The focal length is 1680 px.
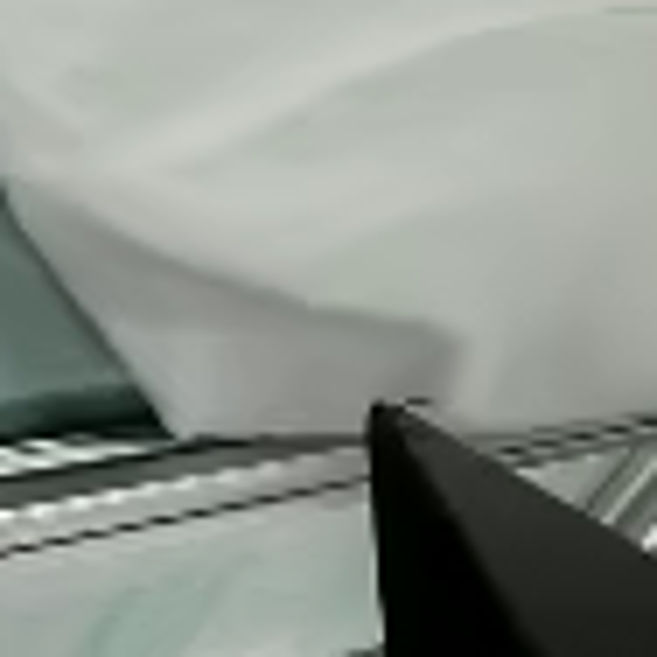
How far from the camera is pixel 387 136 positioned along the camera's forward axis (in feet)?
0.913

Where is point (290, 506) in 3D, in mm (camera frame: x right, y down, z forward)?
(-8, 37, 357)

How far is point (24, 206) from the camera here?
24.2 centimetres

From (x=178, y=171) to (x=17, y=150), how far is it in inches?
1.17

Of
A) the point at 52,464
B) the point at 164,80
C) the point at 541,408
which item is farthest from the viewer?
the point at 541,408

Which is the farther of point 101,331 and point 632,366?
point 632,366

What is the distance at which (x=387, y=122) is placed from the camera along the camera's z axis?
276 mm

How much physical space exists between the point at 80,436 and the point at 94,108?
3.34 inches

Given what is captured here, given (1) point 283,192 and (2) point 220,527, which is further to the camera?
(2) point 220,527

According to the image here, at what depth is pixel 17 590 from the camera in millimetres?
330

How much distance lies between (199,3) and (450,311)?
0.112 metres

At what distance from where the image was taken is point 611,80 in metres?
0.309

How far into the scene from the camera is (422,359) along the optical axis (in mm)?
334

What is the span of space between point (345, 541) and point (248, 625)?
0.031m

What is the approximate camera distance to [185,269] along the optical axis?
0.889ft

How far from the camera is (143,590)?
1.182 feet

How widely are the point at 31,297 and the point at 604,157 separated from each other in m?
0.121

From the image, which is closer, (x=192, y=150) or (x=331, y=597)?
(x=192, y=150)

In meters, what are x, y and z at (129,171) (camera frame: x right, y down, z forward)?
(-0.029, -0.023, 0.244)

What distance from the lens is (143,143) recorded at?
24.2cm

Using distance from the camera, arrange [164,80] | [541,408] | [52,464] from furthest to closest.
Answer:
1. [541,408]
2. [52,464]
3. [164,80]

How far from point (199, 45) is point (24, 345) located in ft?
0.212

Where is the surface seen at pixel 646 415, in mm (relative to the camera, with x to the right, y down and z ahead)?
(75, 20, 410)
